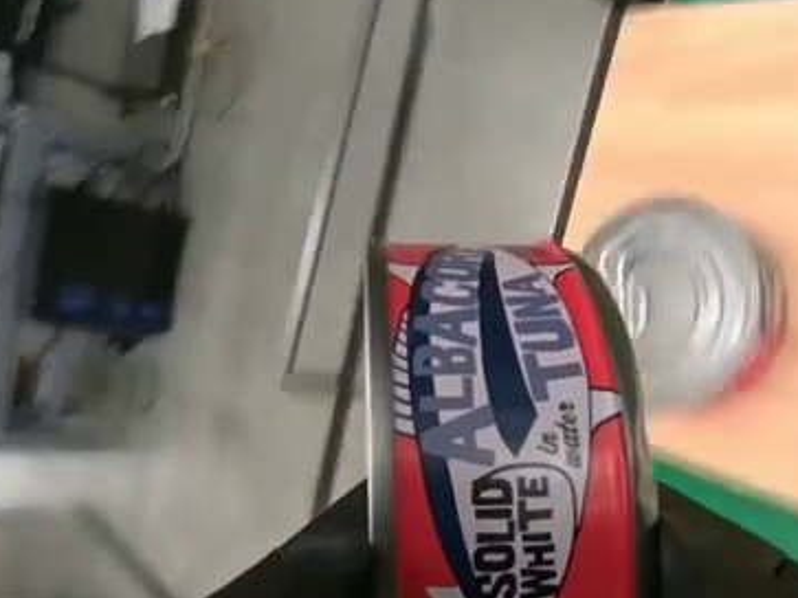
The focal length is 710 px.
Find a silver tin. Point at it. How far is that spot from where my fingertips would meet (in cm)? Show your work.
Where the fingertips would meet: pixel (514, 496), depth ≈ 11.0 cm
Silver tin: pixel (684, 300), depth ≈ 25.9 cm
Forward = object depth - fingertip depth = 25.9 - 11.0 = 14.9 cm
Right of the fingertips ≈ 7.6 cm
Down from the fingertips ≈ -4.5 cm
Total distance = √(forward² + right² + down²) = √(14.9² + 7.6² + (-4.5)²) = 17.3 cm
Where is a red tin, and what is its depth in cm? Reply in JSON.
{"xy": [508, 497], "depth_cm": 8.3}
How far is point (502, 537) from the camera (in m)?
0.082
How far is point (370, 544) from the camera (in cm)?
7.7
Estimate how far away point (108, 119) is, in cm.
293.9
